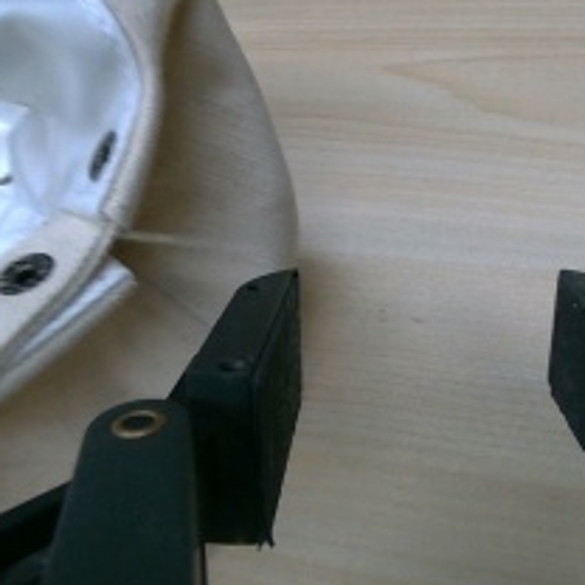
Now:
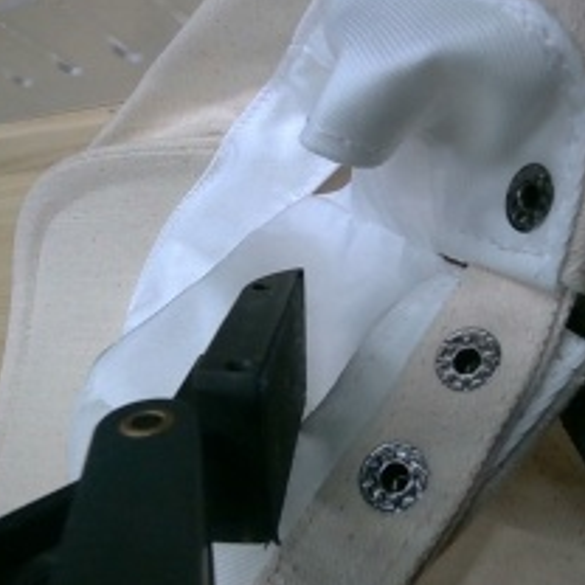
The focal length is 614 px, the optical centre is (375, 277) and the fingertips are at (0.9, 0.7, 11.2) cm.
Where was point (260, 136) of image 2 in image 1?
out of view
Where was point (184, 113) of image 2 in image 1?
out of view
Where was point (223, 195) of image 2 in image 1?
out of view
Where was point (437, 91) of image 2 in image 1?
[28, 56]
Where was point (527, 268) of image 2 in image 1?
[86, 205]
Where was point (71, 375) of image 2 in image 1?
out of view
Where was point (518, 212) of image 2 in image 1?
[94, 166]
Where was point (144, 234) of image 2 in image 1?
out of view
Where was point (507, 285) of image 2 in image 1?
[74, 221]
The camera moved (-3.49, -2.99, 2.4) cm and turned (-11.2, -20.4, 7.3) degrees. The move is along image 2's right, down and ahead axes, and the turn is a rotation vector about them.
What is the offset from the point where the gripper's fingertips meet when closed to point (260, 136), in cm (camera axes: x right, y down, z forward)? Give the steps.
Match in image 1: out of view, so can't triangulate
Depth ≈ 18.6 cm
Right of the camera = (x - centre x) · depth / focal length = (260 - 375) · 18.6 / 614 = -3.5 cm
Down from the camera = (y - centre y) · depth / focal length = (136 - 277) · 18.6 / 614 = -4.3 cm
Offset = (right, down, depth) - fingertips = (-3.5, -4.3, 18.6) - (0.9, 0.7, 11.2) = (-4.4, -5.0, 7.4) cm
Would the fingertips close on that exact spot? no
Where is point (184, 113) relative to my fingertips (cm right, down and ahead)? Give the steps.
Match in image 1: out of view, so can't triangulate
Depth ≈ 21.3 cm
Right of the camera = (x - centre x) · depth / focal length = (184 - 375) · 21.3 / 614 = -6.6 cm
Down from the camera = (y - centre y) · depth / focal length = (113 - 277) · 21.3 / 614 = -5.7 cm
Offset = (right, down, depth) - fingertips = (-6.6, -5.7, 21.3) - (0.9, 0.7, 11.2) = (-7.5, -6.4, 10.1) cm
Would the fingertips close on that exact spot? no
